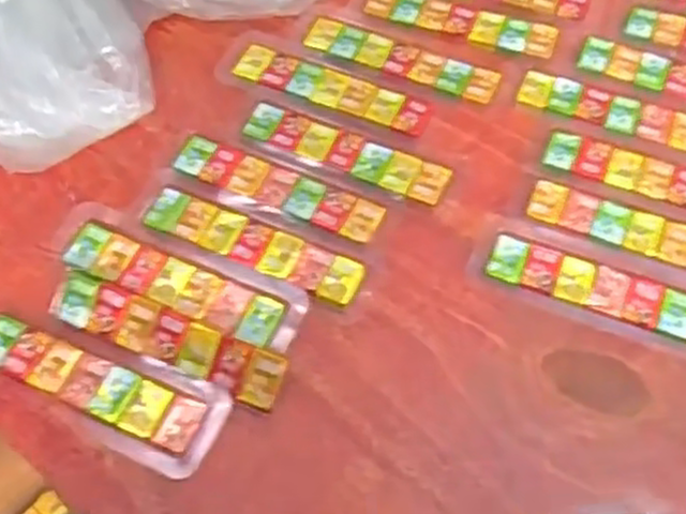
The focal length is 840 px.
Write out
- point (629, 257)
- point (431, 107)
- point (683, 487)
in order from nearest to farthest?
point (683, 487) < point (629, 257) < point (431, 107)

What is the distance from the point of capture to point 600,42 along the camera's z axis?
512mm

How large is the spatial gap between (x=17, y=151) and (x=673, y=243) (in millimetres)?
337

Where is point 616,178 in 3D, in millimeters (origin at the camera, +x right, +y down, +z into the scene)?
(149, -43, 461)

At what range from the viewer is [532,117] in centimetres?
48.5

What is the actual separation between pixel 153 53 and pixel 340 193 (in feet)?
0.54

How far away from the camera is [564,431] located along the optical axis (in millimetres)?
393

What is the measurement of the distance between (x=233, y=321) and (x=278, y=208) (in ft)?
0.23

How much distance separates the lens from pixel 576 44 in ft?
1.68

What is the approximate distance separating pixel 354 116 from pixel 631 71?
168mm

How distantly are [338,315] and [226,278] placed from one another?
60mm

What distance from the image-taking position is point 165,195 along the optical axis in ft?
1.49

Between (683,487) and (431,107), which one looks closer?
(683,487)

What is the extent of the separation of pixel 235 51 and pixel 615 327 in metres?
0.27

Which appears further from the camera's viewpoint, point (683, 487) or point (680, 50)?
point (680, 50)

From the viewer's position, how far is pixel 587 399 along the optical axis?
404 mm

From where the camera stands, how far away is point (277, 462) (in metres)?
0.39

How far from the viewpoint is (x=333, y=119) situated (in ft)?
1.58

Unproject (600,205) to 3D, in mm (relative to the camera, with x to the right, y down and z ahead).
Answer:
(138, -28, 451)

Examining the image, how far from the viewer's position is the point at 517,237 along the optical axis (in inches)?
17.28

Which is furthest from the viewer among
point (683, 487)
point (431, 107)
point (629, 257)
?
point (431, 107)

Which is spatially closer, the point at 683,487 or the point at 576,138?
the point at 683,487

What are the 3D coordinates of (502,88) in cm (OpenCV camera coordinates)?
(9.3, -9.9, 49.3)
